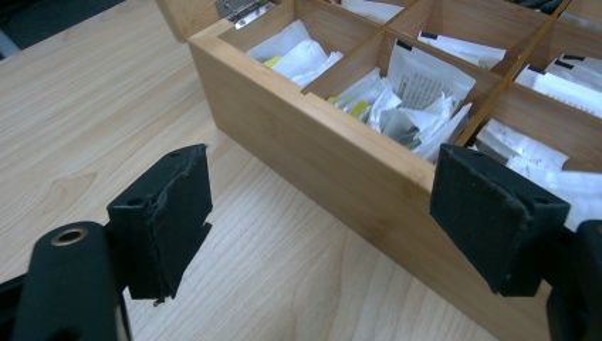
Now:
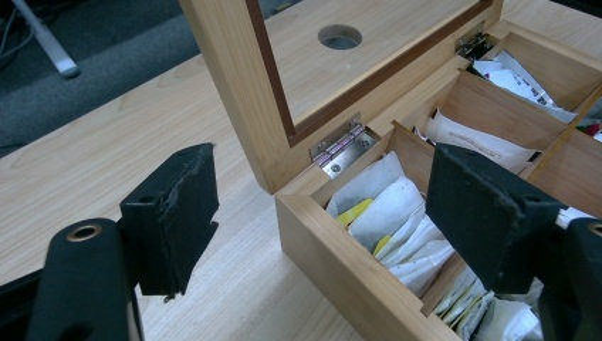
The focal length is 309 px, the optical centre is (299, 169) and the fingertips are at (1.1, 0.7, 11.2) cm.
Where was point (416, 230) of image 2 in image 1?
[317, 72]
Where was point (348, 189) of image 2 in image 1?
[260, 50]
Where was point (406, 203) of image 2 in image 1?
[313, 60]
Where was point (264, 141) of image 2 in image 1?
out of view
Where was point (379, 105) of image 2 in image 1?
out of view
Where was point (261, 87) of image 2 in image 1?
out of view
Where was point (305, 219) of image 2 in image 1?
[214, 51]
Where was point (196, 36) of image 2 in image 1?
out of view
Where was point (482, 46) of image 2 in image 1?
out of view
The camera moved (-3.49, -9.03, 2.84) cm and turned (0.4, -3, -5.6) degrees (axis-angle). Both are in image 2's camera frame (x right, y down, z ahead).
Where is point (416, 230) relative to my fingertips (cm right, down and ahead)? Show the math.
Same point in image 1: (317, 72)
Lens distortion: small
Without the rotation = (317, 72) rotated by (-0.4, 3, 5.6) degrees = (343, 77)
Disparity in y = 77 - 230 = -153 px
Pixels from centre = 77 - 169 = -92 px
Depth = (focal length × move down - pixels from centre × move ahead) / disparity = (309 × (-9.03) - (-92) × 2.84) / (-153) = (-2790.27 - (-261.28)) / (-153) = -2528.99 / (-153) = 16.5 cm
Right of the camera = (x - centre x) × depth / focal length = (416 - 299) × 16.5 / 309 = 6.2 cm
Down from the camera = (y - centre y) × depth / focal length = (230 - 169) × 16.5 / 309 = 3.3 cm
Offset = (right, down, depth) - fingertips = (6.2, 3.3, 16.5) - (1.1, 0.7, 11.2) = (5.1, 2.6, 5.3) cm
Between the fingers? no
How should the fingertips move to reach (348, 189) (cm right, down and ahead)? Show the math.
Same point in image 1: (260, 50)
Lens distortion: small
Without the rotation = (260, 50) rotated by (-0.4, 3, 5.6) degrees = (288, 51)
Disparity in y = 51 - 189 = -138 px
Pixels from centre = 51 - 169 = -118 px
Depth = (focal length × move down - pixels from centre × move ahead) / disparity = (309 × (-9.03) - (-118) × 2.84) / (-138) = (-2790.27 - (-335.12)) / (-138) = -2455.15 / (-138) = 17.8 cm
Right of the camera = (x - centre x) × depth / focal length = (348 - 299) × 17.8 / 309 = 2.8 cm
Down from the camera = (y - centre y) × depth / focal length = (189 - 169) × 17.8 / 309 = 1.2 cm
Offset = (right, down, depth) - fingertips = (2.8, 1.2, 17.8) - (1.1, 0.7, 11.2) = (1.7, 0.5, 6.6) cm
Between the fingers? no
